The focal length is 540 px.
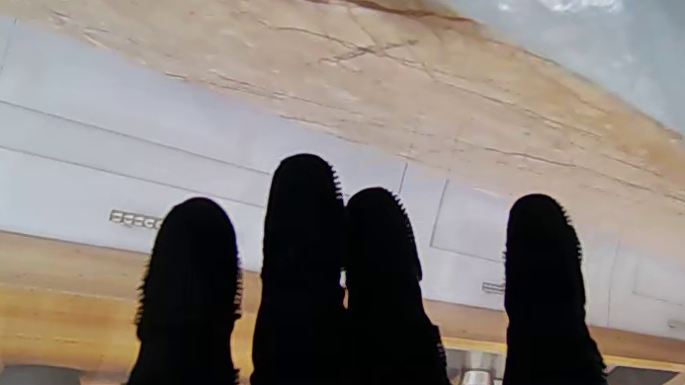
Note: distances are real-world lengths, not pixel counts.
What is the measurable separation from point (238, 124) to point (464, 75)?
0.765ft

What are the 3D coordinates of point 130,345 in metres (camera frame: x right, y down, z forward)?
(-0.143, 0.105, 0.391)

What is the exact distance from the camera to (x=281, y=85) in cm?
31.2

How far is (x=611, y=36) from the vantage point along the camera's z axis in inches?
5.64

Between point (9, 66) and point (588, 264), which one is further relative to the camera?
point (588, 264)

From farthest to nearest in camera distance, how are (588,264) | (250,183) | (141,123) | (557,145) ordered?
(588,264)
(250,183)
(141,123)
(557,145)

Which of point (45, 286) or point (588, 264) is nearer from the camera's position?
point (45, 286)

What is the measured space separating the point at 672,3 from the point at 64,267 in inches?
14.64

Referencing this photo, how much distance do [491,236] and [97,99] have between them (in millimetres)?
376

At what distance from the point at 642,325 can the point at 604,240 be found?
0.542ft

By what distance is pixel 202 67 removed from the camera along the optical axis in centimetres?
32.3

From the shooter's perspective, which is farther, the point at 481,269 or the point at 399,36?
the point at 481,269

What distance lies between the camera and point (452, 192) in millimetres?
516

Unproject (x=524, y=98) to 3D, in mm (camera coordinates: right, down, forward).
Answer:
(76, -39, 216)

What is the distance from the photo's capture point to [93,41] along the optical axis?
335mm

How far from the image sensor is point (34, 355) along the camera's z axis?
365mm

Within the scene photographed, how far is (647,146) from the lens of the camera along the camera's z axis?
0.234 meters

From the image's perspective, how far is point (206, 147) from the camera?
1.319ft

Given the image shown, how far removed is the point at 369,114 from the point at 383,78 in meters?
0.074

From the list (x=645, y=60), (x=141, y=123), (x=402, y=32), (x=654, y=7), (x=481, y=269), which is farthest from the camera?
(x=481, y=269)

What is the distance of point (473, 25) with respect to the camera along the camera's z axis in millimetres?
164

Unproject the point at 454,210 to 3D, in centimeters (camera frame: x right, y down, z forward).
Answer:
(11.1, 1.8, 52.0)

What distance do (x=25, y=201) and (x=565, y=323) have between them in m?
0.346
